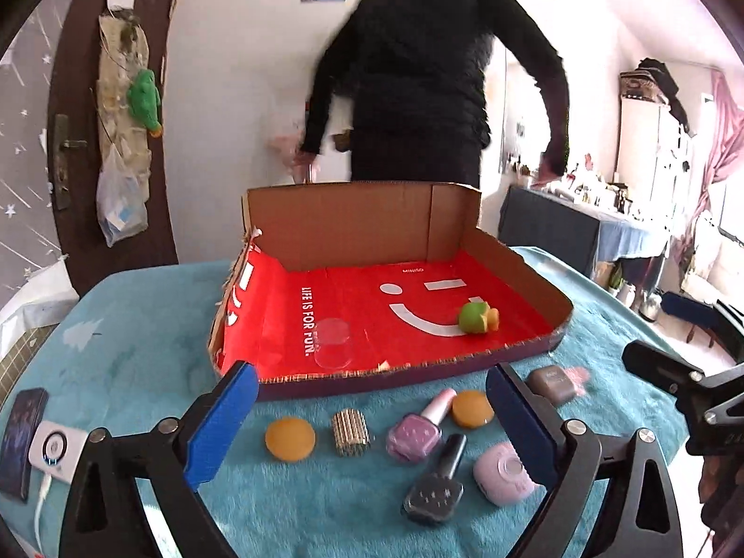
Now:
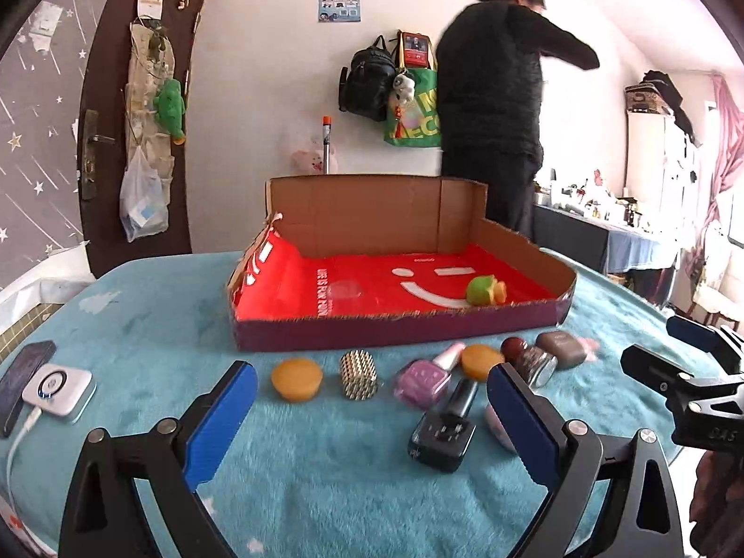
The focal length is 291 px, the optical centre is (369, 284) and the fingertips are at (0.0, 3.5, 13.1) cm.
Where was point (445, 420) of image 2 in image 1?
[434, 484]
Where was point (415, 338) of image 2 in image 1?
[406, 383]
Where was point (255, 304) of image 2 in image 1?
[239, 349]
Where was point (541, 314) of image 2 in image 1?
[534, 347]
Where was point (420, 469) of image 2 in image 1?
[411, 527]
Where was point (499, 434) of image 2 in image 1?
[486, 488]
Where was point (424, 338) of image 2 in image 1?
[415, 381]
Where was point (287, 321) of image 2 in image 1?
[275, 381]
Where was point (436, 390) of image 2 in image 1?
[427, 448]
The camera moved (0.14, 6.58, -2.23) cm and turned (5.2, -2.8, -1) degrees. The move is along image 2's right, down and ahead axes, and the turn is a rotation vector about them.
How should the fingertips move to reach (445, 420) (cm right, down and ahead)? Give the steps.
Match in image 1: (434, 484)
Lens distortion: too large to triangulate
Depth by eye ≈ 16.9 cm
Right of the camera ≈ 4.9 cm
Down from the camera ≈ 8.8 cm
Offset = (right, down, depth) - fingertips = (4.9, 8.8, 16.9) - (0.0, 3.5, 13.1) = (4.9, 5.3, 3.8) cm
Would the fingertips close on that exact spot? no
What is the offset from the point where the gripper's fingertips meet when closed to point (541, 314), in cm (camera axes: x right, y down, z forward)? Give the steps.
Match in image 1: (534, 347)
Lens distortion: too large to triangulate
Depth by eye ≈ 28.5 cm
Right of the camera ≈ 19.3 cm
Down from the camera ≈ 3.3 cm
Offset = (right, down, depth) - fingertips = (19.3, 3.3, 28.5) - (0.0, 3.5, 13.1) = (19.3, -0.2, 15.4) cm
Would the fingertips close on that exact spot? no
